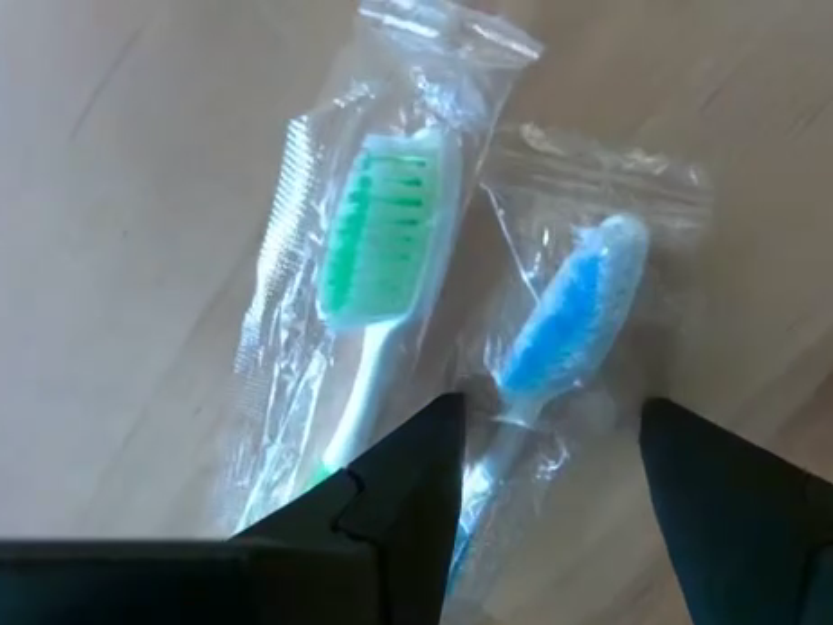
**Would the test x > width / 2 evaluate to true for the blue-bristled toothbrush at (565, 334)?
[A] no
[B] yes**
[B] yes

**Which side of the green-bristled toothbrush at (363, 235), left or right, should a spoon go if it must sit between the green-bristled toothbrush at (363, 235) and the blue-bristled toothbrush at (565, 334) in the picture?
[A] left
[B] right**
[B] right

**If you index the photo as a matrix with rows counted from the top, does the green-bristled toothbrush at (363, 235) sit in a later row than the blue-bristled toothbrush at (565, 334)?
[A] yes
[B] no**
[B] no

